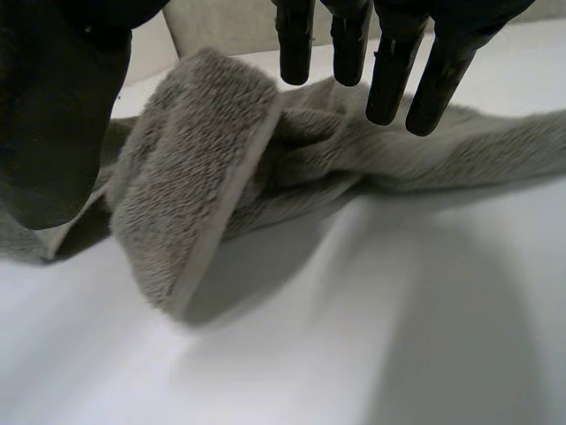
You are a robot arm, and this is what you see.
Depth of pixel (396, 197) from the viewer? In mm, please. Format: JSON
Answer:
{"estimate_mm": 227}
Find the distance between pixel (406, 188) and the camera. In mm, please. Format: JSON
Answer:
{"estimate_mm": 227}
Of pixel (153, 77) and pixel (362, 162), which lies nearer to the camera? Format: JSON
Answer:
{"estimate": "pixel (362, 162)"}
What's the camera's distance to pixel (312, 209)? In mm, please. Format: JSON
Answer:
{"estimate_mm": 237}
